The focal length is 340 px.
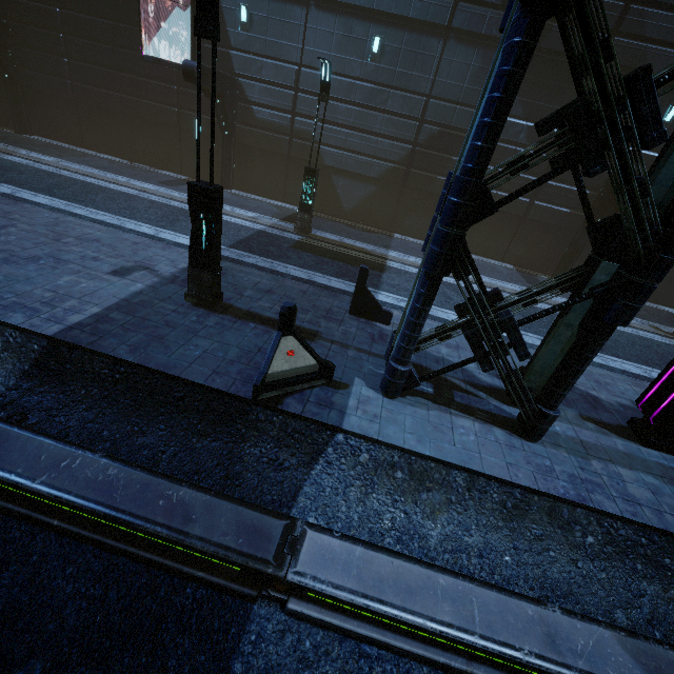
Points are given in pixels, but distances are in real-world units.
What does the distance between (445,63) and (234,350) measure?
15.7 meters

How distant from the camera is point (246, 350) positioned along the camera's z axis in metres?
6.42

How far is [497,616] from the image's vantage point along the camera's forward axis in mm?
3814

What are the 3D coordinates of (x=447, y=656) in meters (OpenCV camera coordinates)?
(1.25, 3.64, 3.83)

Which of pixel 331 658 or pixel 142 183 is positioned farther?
pixel 142 183

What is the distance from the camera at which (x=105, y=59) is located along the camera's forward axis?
54.5 ft

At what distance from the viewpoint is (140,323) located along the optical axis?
640cm

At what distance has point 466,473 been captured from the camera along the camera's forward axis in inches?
203

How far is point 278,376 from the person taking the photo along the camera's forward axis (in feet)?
18.4

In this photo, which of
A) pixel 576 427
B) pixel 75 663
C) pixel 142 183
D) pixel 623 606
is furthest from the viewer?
pixel 142 183

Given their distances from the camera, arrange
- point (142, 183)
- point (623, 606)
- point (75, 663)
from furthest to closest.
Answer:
point (142, 183) > point (623, 606) > point (75, 663)

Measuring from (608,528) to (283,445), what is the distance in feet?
16.4

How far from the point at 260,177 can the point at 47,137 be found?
516 inches

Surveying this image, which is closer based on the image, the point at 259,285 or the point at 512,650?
the point at 512,650

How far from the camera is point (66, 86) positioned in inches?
692

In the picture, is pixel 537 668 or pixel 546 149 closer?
pixel 537 668

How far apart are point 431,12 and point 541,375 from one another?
50.8 ft

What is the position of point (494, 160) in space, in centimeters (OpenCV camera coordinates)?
(718, -805, 1538)

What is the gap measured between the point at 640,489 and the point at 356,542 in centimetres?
493

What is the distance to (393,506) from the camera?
5094 millimetres

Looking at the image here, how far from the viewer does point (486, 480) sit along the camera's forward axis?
514cm

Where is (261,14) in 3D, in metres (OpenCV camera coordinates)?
(-3.29, -14.11, 14.73)

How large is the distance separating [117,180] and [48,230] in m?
7.21
